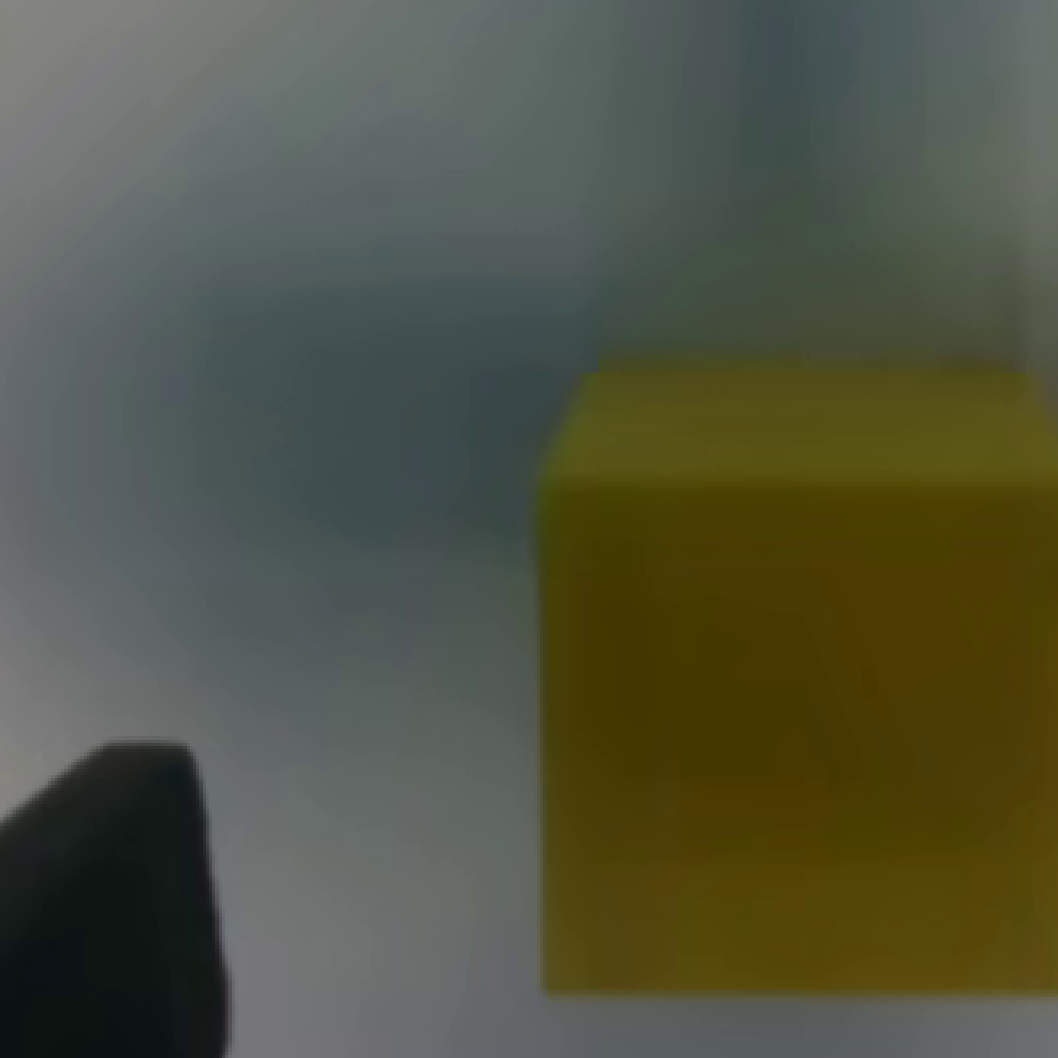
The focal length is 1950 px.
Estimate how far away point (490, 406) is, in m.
0.189
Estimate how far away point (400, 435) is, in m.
0.189
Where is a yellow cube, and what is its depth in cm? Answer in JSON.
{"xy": [815, 570], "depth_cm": 15.0}
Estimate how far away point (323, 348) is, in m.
0.187
